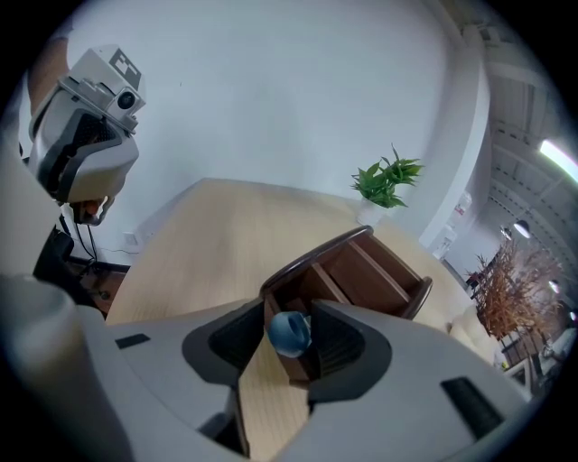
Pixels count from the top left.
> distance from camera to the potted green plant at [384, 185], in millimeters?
356 millimeters
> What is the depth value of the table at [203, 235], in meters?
0.244 meters
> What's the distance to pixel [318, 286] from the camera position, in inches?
4.5 inches
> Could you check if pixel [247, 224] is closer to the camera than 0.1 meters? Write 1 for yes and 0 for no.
0
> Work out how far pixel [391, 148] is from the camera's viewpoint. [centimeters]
58.4 centimeters
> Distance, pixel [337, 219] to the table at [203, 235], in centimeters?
38.7 centimeters
